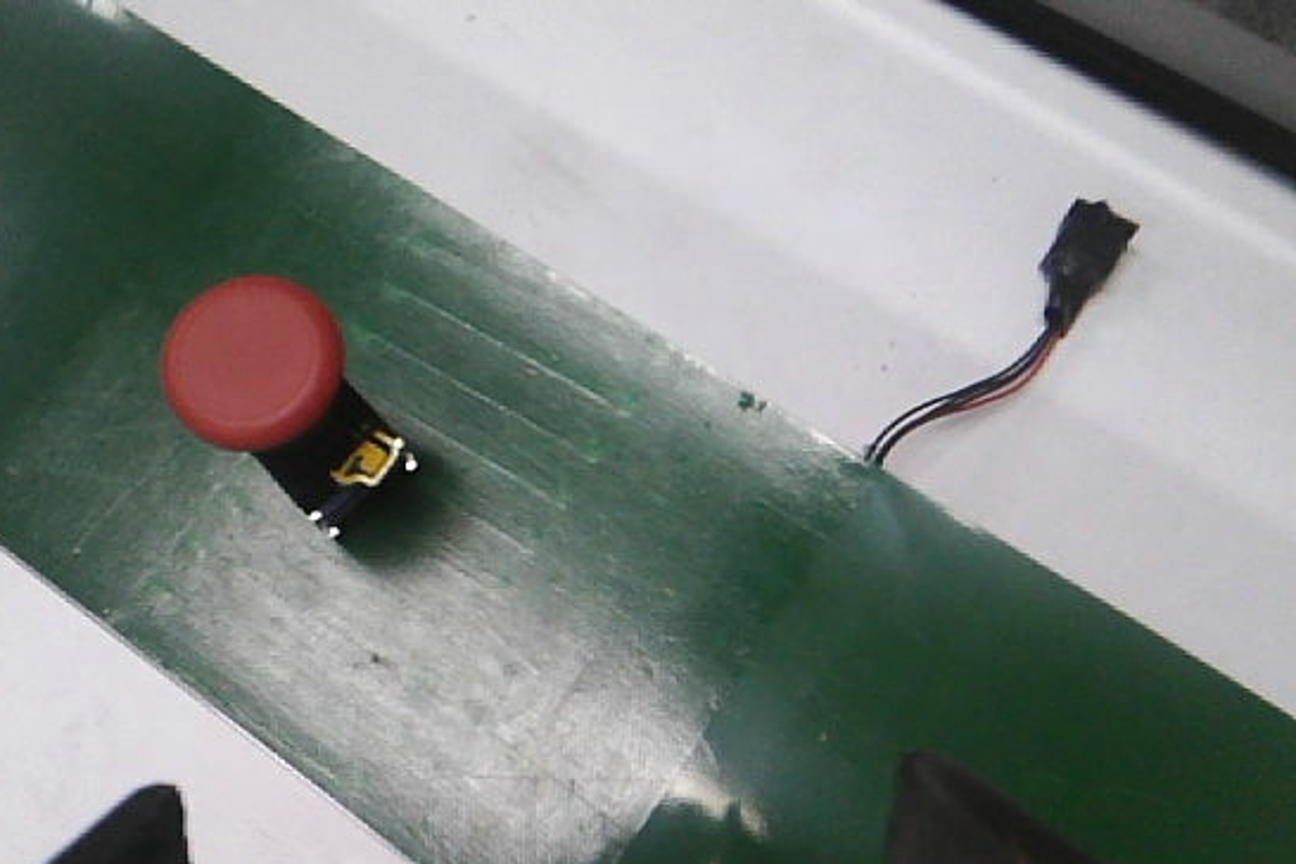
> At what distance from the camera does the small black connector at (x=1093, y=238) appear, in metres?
Around 0.358 metres.
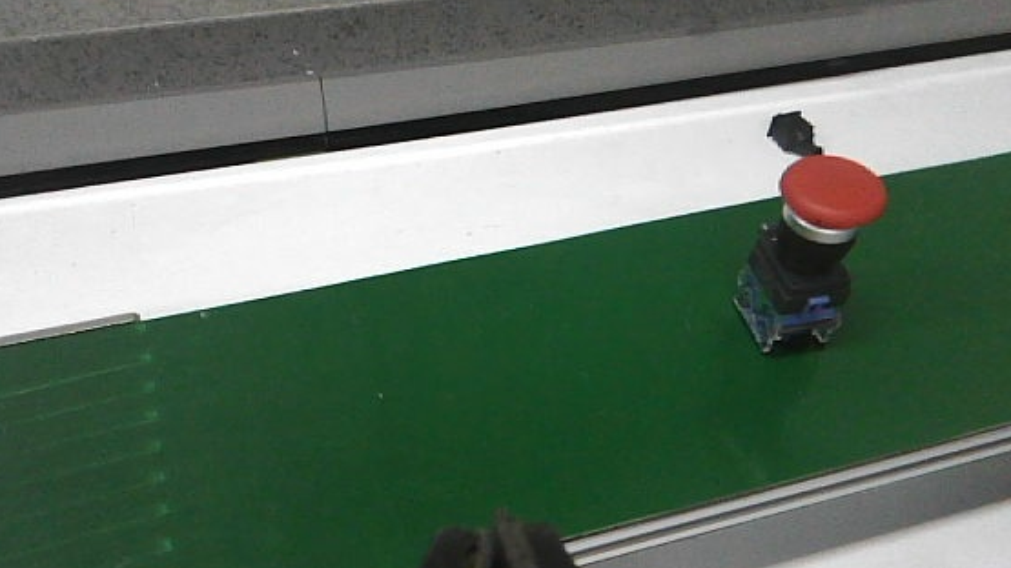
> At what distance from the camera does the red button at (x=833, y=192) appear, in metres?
Around 0.310 metres.
